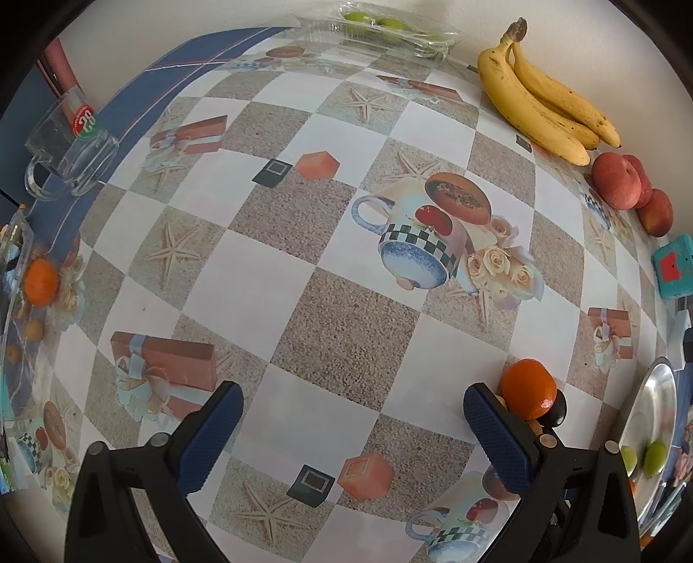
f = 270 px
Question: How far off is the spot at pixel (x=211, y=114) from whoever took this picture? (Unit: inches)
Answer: 6.9 inches.

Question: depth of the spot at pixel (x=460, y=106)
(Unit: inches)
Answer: 7.7 inches.

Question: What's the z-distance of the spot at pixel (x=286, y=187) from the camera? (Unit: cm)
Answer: 16.2 centimeters.

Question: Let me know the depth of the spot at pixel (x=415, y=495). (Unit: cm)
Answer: 12.3 centimeters.

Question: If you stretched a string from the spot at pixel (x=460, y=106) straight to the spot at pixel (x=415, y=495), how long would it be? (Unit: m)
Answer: 0.327 meters.

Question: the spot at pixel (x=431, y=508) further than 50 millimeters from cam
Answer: Yep.

